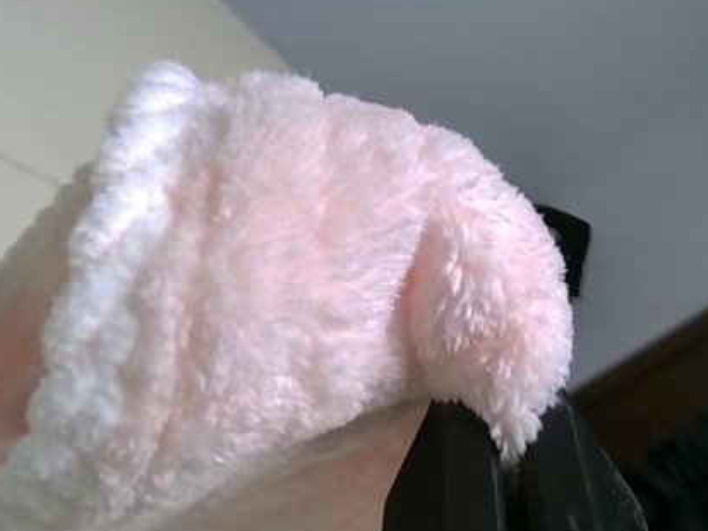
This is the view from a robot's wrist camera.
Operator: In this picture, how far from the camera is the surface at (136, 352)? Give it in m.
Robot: 0.093
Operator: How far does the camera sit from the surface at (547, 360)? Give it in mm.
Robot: 92
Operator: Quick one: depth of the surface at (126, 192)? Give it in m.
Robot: 0.100
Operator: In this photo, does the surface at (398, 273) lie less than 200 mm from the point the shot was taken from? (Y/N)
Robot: Y
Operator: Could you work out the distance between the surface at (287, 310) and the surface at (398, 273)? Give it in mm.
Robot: 17
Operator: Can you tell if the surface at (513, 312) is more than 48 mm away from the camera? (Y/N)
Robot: Y
